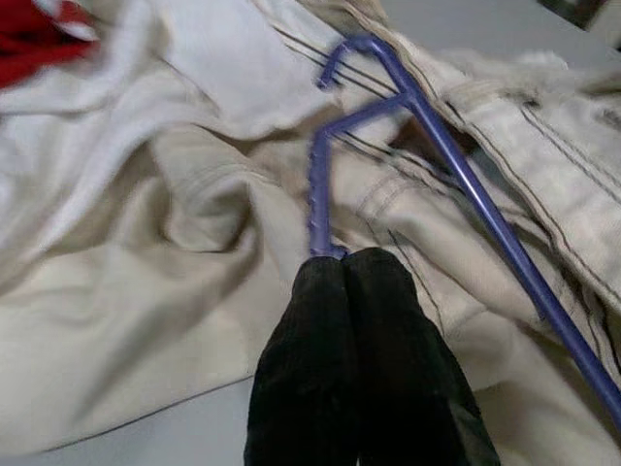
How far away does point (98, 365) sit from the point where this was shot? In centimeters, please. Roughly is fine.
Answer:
13 cm
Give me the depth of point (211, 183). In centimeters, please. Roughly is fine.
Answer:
15 cm
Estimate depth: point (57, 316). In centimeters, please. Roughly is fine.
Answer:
13 cm
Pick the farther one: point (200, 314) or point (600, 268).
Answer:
Point (200, 314)
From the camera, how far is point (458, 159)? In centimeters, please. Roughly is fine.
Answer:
15 cm
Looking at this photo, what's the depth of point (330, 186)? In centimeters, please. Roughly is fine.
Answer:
16 cm
